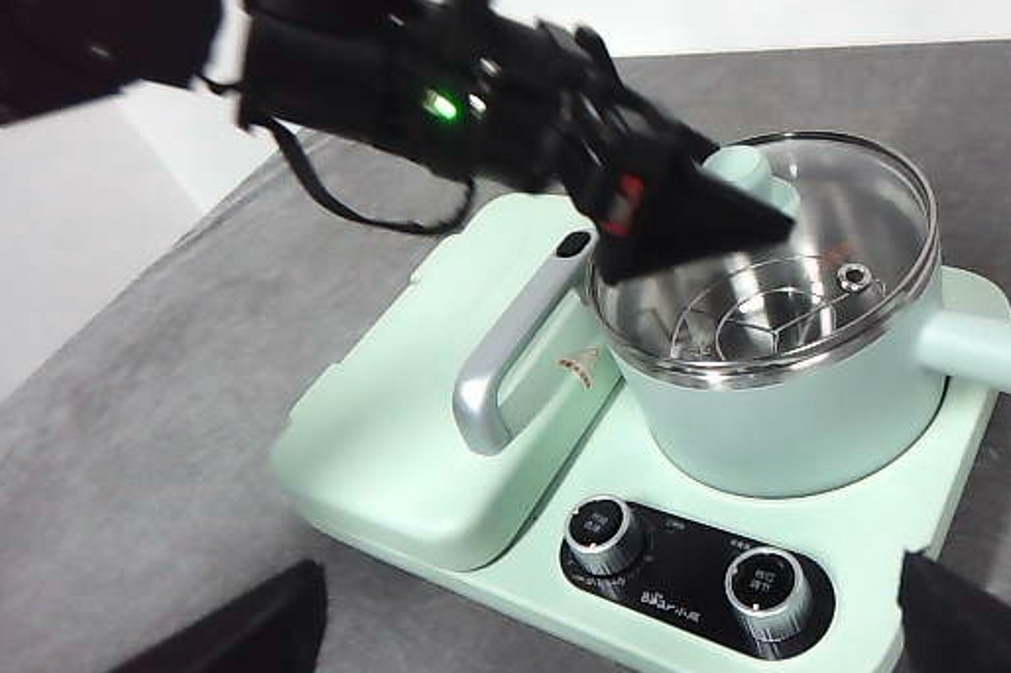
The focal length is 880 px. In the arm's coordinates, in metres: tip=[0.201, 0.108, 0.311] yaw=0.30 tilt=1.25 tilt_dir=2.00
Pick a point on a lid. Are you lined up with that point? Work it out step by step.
Lid: pixel (831, 229)
Where the gripper would land if lowered straight down: below the image
Gap right in the image ~ 0.053 m
Gap up in the image ~ 0.273 m
Image right, in the arm's axes = (cos(yaw), sin(yaw)) = (cos(0.30), sin(0.30)) = (0.955, 0.296)
Image up, in the arm's axes = (-sin(yaw), cos(yaw)) = (-0.296, 0.955)
Move = gap right * image right + gap up * image up = 0.053 * (0.955, 0.296) + 0.273 * (-0.296, 0.955) = (-0.030, 0.276) m
New position = tip + move = (0.201, 0.108) + (-0.030, 0.276) = (0.171, 0.384) m
Distance to move = sqrt((-0.030)**2 + 0.276**2) = 0.278 m
Lined up (within 0.02 m)? 0.278 >= 0.02, so no
